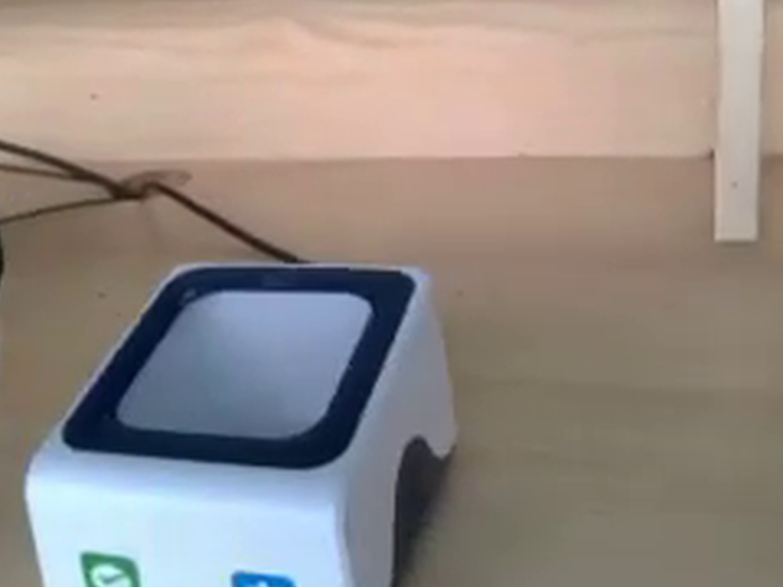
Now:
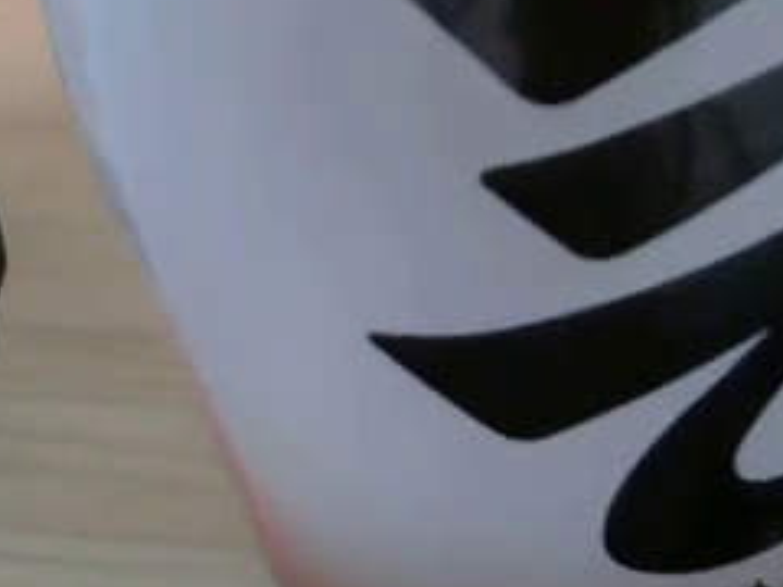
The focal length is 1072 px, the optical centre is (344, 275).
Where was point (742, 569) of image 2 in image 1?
out of view
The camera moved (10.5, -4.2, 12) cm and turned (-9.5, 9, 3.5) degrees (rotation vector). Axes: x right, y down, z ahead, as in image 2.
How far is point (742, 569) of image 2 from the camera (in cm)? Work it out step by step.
Match in image 1: out of view, so can't triangulate
Estimated depth ~ 7.2 cm
